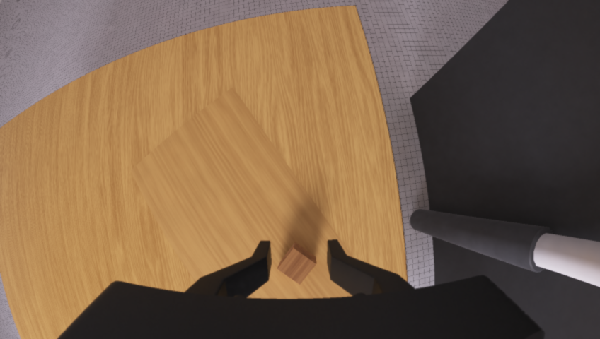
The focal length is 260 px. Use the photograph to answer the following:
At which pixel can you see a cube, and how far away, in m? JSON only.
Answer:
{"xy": [297, 263], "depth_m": 0.321}

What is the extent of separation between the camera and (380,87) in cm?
101.3

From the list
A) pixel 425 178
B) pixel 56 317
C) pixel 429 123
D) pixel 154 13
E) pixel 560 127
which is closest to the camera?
pixel 560 127

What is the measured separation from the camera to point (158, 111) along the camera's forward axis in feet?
1.266

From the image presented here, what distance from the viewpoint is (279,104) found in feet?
1.239

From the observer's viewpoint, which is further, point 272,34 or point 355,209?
point 272,34

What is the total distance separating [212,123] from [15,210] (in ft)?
2.209

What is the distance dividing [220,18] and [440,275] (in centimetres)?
152.2

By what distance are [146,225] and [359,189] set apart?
348 mm

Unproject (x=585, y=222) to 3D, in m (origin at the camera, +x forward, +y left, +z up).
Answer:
(0.246, -0.504, -0.094)

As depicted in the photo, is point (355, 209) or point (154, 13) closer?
point (355, 209)

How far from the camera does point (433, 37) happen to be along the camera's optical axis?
1.026 meters

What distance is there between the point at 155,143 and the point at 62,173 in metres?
0.272

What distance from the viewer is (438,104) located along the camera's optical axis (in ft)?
2.552

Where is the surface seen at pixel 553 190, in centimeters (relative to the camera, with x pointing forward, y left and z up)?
(33.2, -49.9, -4.1)

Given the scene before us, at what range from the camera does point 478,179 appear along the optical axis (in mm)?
609

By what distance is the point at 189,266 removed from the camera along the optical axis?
1.189 ft

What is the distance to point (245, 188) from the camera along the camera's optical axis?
0.369 meters
